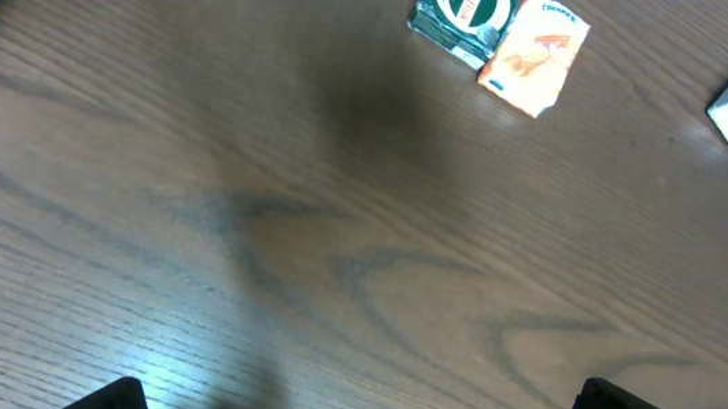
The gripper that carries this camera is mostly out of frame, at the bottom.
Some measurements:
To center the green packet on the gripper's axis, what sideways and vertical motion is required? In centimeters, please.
The offset is 6.9 cm right and 7.7 cm up.
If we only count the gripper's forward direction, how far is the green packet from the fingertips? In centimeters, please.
25.4 cm along the approach axis.
